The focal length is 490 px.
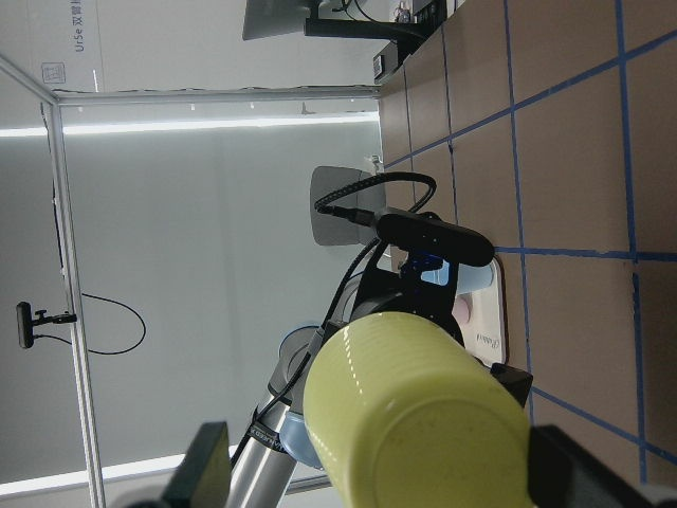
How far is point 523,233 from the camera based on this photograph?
83.5 cm

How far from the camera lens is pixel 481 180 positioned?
953 millimetres

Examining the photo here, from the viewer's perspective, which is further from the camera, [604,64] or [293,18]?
[293,18]

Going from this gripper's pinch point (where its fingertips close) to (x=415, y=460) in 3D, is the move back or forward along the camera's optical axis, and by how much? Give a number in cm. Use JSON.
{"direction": "back", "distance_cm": 2.0}

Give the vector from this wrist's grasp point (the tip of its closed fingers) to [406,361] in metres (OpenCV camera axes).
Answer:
(0.010, -0.021, 0.006)

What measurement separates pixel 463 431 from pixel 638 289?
1.855ft

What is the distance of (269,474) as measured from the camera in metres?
0.570

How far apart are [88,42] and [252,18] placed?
4.484 feet

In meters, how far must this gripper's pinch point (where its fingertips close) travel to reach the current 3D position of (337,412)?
0.014

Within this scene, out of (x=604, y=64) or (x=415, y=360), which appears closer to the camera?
(x=415, y=360)

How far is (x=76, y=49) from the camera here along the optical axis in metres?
2.210

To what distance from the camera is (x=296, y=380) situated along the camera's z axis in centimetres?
49.1

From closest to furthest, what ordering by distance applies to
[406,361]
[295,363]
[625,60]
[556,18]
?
[406,361] → [295,363] → [625,60] → [556,18]

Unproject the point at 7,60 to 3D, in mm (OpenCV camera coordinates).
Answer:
(-748, -434, 1096)

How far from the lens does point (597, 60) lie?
0.637m

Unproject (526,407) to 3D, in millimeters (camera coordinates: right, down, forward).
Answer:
(328, 272, 870)

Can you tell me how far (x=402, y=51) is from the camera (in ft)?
4.246

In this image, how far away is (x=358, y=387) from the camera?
0.161 meters

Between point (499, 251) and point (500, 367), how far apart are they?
67.6 centimetres

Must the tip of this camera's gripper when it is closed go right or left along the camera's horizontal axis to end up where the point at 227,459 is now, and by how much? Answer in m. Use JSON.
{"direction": "left", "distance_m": 0.045}

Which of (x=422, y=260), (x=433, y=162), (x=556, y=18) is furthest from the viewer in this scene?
(x=433, y=162)

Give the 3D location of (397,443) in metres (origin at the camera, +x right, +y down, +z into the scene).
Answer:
(0.016, 0.054, 0.140)

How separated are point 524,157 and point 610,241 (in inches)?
8.95

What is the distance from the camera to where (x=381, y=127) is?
1512 mm

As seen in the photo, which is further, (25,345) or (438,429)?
(25,345)

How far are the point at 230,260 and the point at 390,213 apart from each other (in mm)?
1717

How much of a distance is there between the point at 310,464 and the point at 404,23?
1135 millimetres
